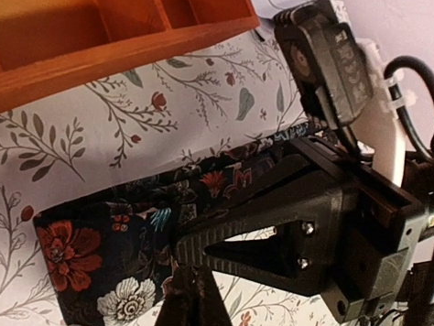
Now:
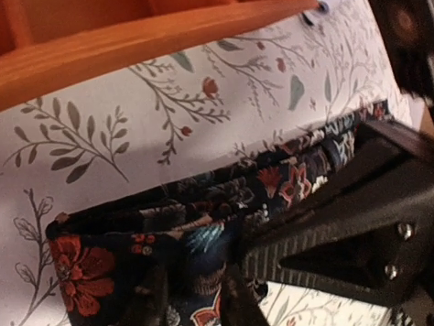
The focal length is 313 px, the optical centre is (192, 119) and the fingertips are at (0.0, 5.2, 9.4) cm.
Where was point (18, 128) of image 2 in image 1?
out of view
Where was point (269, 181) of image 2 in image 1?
[213, 184]
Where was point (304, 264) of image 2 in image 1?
[228, 254]
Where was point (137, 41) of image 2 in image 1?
[82, 67]
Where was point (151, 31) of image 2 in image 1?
[93, 59]
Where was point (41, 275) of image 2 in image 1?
[11, 258]
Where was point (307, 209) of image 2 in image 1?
[225, 208]
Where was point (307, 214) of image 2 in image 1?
[224, 212]
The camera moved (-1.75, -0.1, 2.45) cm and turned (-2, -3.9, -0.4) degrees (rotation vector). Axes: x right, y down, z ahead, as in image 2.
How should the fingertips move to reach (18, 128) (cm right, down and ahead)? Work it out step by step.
Match in image 1: out of view, so can't triangulate
Depth by eye ≈ 10.6 cm
Right of the camera ≈ -6.6 cm
Down from the camera ≈ 0.3 cm
From the fingertips = (right, down, depth) - fingertips = (-6.6, 0.3, 10.6) - (0.0, 5.2, 9.4) = (-6.6, -4.9, 1.2) cm
Is that point where the fingertips would close? no
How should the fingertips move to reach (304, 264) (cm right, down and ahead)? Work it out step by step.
Match in image 1: (228, 254)
Lens distortion: too large to triangulate
Depth by eye ≈ 11.0 cm
Right of the camera ≈ 4.4 cm
Down from the camera ≈ 5.8 cm
From the fingertips = (right, down, depth) - fingertips = (4.4, 5.8, 11.0) - (0.0, 5.2, 9.4) = (4.4, 0.6, 1.6) cm
Is that point where the fingertips would close? maybe
